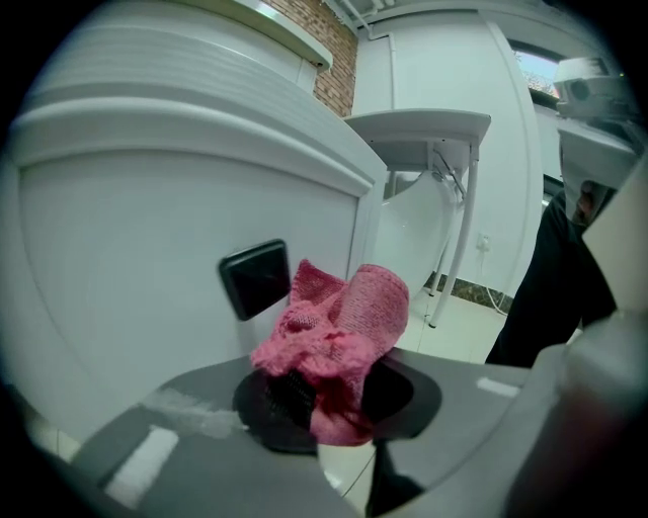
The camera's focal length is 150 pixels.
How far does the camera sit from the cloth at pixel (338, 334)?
6.7 cm

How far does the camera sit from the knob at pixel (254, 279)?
5.8 cm

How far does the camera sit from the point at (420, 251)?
51.0 cm

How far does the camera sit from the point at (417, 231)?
49.2 cm

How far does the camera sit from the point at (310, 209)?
9.2 cm

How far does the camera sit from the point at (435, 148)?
45.2 cm

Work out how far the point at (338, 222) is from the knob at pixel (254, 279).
8.3 cm

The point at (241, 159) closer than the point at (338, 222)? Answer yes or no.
yes

